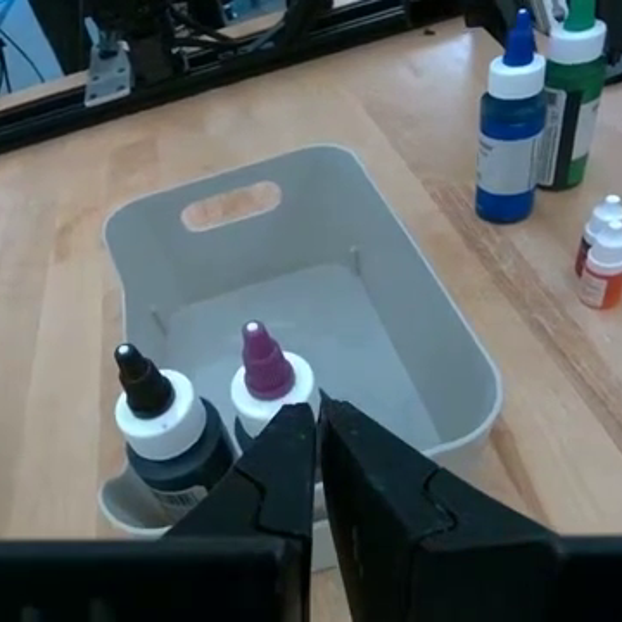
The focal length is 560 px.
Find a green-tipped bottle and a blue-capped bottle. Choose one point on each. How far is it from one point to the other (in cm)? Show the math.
Green-tipped bottle: pixel (574, 57), depth: about 29.9 cm
Blue-capped bottle: pixel (514, 102), depth: about 29.0 cm
Gap across the image: about 4.6 cm
Depth gap = 29.9 - 29.0 = 0.9 cm
Straight-line distance = sqrt(gap across the image^2 + depth gap^2) = sqrt(4.6^2 + 0.9^2) = 4.7 cm
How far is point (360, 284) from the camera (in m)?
0.33
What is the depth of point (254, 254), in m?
0.34
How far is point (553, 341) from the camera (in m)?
0.28
